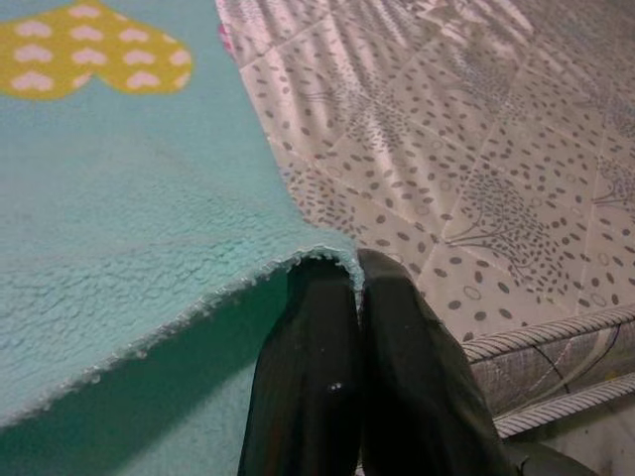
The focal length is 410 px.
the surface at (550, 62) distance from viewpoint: 0.470 m
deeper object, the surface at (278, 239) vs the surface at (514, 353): The surface at (514, 353)
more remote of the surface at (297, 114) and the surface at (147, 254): The surface at (297, 114)
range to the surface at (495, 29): 0.485 m
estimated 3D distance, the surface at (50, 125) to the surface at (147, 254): 0.197 m
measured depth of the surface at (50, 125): 0.228 m
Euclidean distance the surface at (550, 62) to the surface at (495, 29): 0.076 m
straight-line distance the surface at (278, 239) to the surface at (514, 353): 0.205 m
